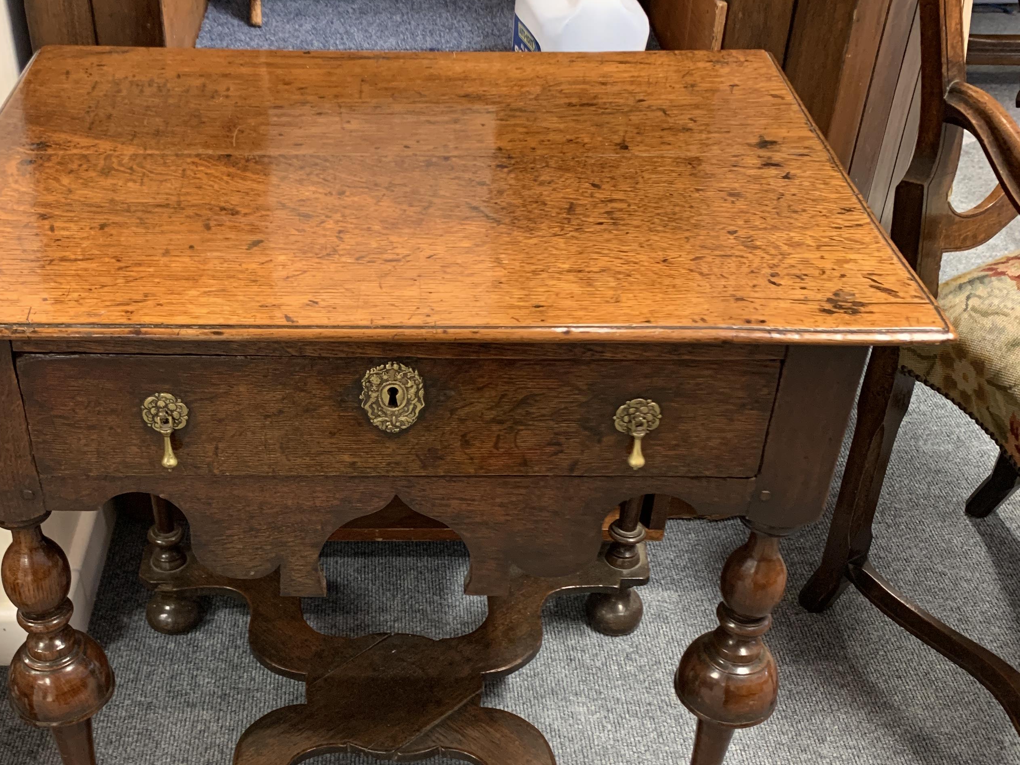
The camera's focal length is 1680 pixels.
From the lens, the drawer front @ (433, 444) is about 136.5 centimetres away.
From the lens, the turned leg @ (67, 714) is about 149.9 centimetres away.
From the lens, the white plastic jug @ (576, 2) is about 179.9 centimetres away.
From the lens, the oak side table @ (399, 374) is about 132.2 centimetres away.
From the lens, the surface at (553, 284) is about 129.5 centimetres away.
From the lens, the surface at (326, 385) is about 133.2 centimetres away.
